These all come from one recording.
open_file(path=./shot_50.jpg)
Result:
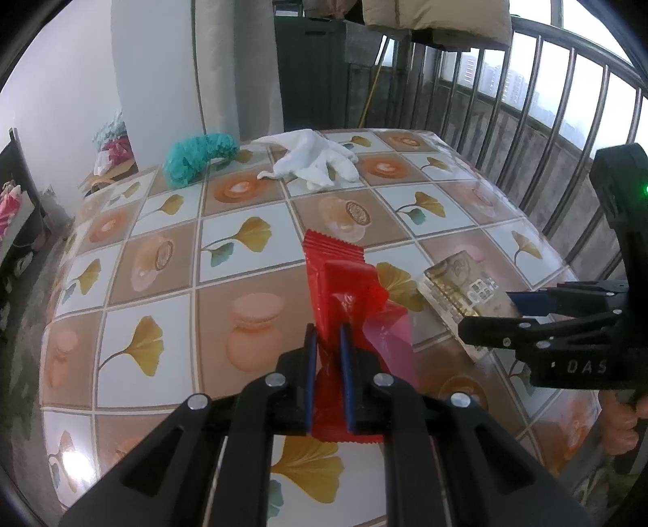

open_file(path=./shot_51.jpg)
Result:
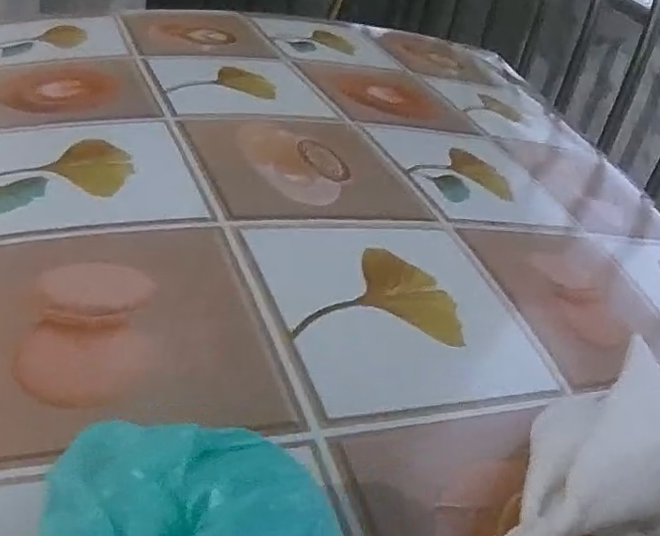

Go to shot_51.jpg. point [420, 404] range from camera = 17.8 centimeters
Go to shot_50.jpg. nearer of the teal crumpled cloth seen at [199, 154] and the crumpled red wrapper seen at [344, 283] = the crumpled red wrapper
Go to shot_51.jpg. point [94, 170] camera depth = 23.9 centimeters
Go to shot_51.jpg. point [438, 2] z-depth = 155.2 centimeters
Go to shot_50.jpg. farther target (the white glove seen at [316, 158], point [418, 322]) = the white glove seen at [316, 158]
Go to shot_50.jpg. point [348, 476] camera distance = 10.2 centimeters
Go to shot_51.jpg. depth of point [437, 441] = 16.8 centimeters
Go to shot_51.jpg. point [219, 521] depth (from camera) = 9.6 centimeters
